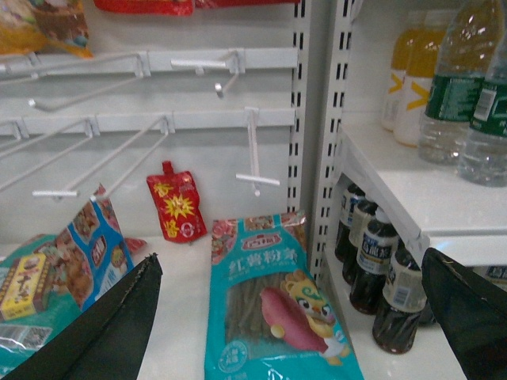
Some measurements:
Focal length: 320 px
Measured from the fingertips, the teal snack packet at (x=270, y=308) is 38.3 cm away.
